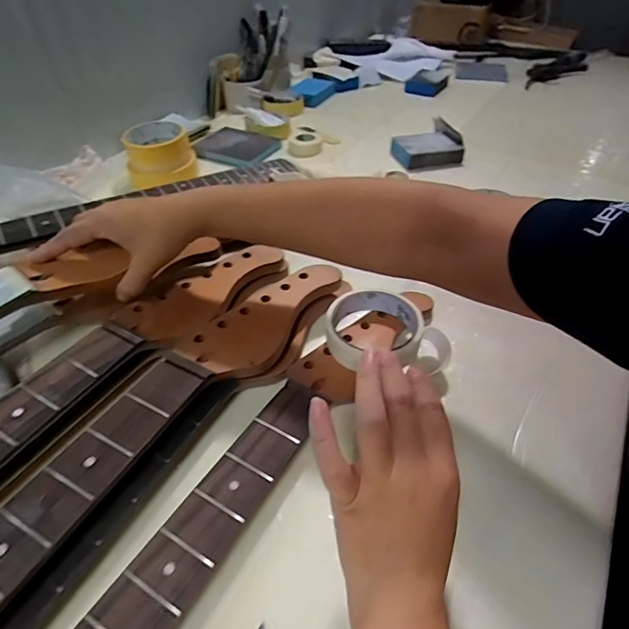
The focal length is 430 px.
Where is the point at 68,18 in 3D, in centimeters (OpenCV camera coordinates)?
(-33.6, -40.7, 63.1)

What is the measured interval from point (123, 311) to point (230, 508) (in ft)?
0.69

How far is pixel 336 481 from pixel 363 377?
60mm

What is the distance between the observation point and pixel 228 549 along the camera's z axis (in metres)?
0.27

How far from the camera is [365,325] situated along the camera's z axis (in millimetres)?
424

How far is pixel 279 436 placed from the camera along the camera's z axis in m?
0.33

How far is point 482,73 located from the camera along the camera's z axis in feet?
3.05

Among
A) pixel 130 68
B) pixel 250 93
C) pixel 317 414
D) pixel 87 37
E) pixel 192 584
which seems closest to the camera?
pixel 317 414

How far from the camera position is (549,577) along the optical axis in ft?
0.90

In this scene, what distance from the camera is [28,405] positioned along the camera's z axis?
318mm

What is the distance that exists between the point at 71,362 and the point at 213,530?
0.571ft

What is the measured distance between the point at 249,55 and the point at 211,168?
329 millimetres

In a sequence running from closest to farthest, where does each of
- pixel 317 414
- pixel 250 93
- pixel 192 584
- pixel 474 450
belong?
pixel 317 414
pixel 192 584
pixel 474 450
pixel 250 93

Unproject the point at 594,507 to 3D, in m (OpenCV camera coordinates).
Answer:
(0.207, 0.142, 0.303)

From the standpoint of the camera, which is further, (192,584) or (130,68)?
(130,68)

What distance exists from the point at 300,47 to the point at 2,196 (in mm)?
846

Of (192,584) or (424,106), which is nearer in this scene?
(192,584)

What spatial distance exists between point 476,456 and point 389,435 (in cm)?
15.1

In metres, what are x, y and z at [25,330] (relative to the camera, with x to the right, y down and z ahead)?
(-0.258, 0.015, 0.402)

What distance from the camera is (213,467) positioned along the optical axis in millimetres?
309

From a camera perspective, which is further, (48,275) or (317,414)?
(48,275)

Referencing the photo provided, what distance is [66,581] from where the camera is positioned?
0.26 meters

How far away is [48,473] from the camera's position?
0.28 metres
